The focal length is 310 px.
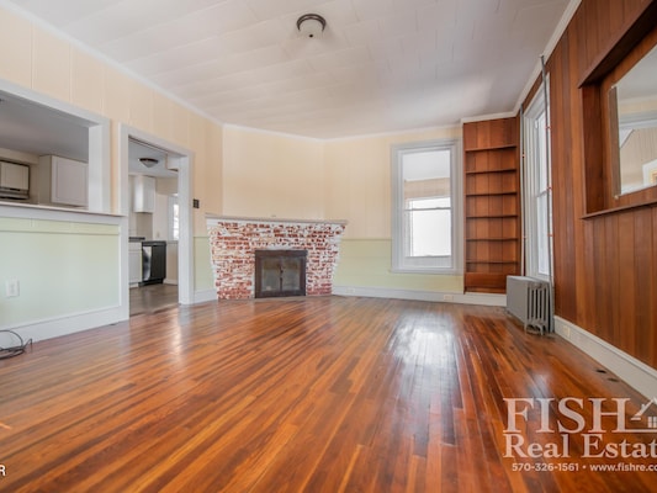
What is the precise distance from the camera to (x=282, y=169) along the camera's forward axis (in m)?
5.32

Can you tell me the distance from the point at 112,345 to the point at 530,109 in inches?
198

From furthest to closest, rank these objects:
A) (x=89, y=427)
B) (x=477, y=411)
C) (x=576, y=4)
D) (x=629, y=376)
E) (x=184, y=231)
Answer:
(x=184, y=231)
(x=576, y=4)
(x=629, y=376)
(x=477, y=411)
(x=89, y=427)

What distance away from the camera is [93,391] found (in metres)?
1.61

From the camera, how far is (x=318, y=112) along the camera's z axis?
14.8 ft

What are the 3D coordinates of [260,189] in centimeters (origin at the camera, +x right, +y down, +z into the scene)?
(-116, -96, 514)

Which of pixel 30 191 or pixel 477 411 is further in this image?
pixel 30 191

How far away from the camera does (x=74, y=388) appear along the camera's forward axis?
1633 mm

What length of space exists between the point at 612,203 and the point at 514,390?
4.92 feet

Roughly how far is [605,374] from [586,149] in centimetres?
157

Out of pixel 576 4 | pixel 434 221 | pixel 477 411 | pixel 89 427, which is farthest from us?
pixel 434 221

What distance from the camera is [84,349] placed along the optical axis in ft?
7.43

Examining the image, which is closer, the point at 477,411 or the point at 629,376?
the point at 477,411

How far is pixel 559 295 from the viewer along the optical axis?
3.06 metres

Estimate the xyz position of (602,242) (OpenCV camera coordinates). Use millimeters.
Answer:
(1868, -31, 2286)

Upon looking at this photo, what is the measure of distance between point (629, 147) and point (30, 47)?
14.7 ft

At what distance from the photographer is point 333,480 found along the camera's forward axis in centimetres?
104

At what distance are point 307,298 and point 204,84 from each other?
10.8 feet

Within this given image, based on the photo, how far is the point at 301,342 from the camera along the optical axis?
8.57ft

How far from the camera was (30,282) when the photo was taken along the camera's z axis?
239 cm

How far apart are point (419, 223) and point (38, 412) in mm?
4906

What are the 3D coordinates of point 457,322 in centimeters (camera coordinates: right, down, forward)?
(139, 83, 350)

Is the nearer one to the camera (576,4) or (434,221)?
(576,4)
